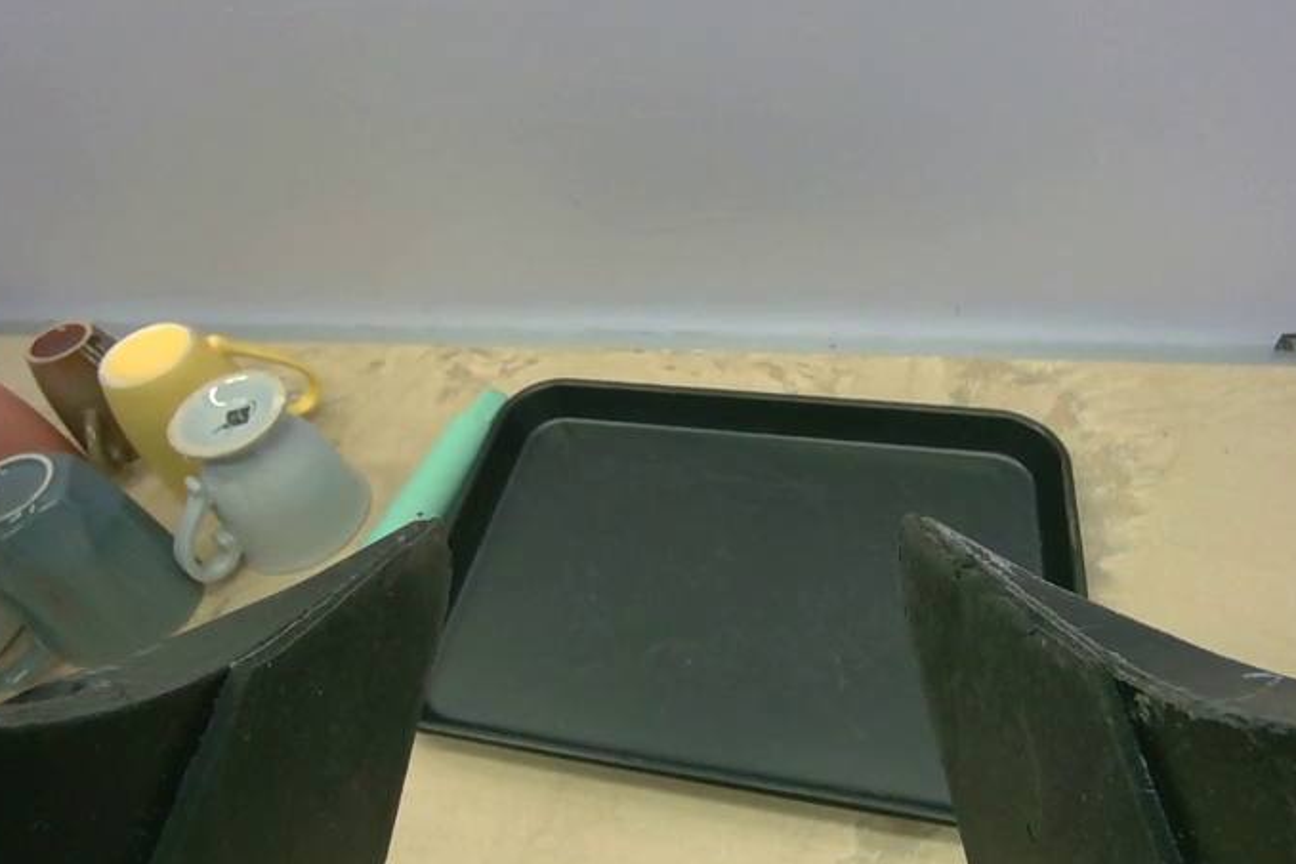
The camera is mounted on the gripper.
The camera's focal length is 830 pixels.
Someone meant to say 'the left one' of the white mug @ (281, 489) and the dark teal cup @ (62, 548), as the camera sees them, but said 'the right one' by mistake. Which did they intend, the dark teal cup @ (62, 548) or the white mug @ (281, 489)?
[A] the dark teal cup [B] the white mug
Answer: A
When the dark teal cup @ (62, 548) and the white mug @ (281, 489) are slid together sideways, which edge of the white mug @ (281, 489) makes contact, right or left?
[A] left [B] right
Answer: A
